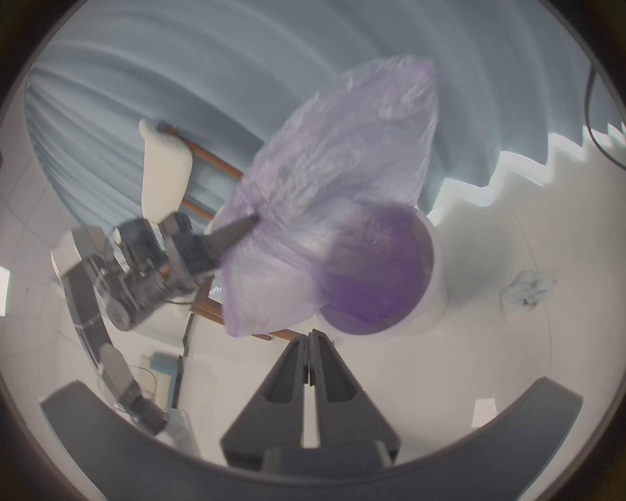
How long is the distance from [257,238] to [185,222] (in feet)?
0.328

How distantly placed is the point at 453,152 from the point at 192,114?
2.156ft

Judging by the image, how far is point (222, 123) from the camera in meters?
0.349

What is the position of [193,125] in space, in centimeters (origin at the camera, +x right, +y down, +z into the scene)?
(-31.0, -32.6, 31.9)

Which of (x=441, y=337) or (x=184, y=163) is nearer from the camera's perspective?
(x=441, y=337)

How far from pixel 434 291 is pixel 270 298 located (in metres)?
0.194

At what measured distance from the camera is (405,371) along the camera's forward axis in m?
0.304

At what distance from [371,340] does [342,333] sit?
0.047 meters

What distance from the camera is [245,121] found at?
305 mm

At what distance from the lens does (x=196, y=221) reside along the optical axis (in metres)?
0.718

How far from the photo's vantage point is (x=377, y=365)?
35.9cm

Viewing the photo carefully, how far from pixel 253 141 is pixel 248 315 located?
436 millimetres

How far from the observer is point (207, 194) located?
23.60 inches

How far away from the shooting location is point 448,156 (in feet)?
1.018

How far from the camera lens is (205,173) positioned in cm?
52.3

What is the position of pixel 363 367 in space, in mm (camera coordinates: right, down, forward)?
(133, 302, 380)

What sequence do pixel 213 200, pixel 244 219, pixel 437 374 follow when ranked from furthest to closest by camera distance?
pixel 213 200, pixel 437 374, pixel 244 219

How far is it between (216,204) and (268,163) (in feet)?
1.964

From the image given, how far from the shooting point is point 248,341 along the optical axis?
849 mm

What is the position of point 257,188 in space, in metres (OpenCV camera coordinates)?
(-0.060, -0.070, 0.175)

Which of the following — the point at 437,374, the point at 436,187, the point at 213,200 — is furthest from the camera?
the point at 213,200

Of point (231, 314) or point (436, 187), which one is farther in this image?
point (436, 187)

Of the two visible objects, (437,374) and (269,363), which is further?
(269,363)
